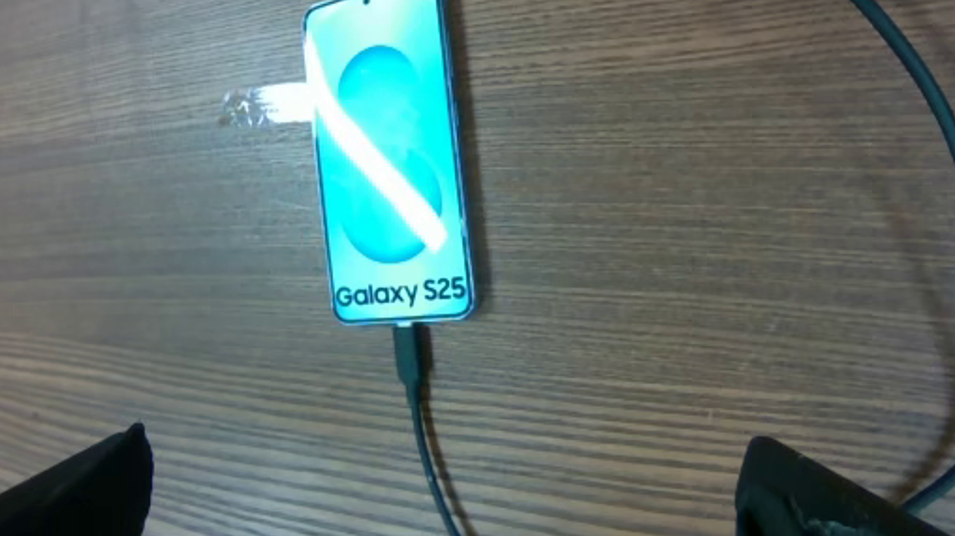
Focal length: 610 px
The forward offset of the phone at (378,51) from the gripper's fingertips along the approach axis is 20.4 centimetres.
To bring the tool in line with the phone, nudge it left.
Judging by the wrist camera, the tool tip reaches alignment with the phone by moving up.
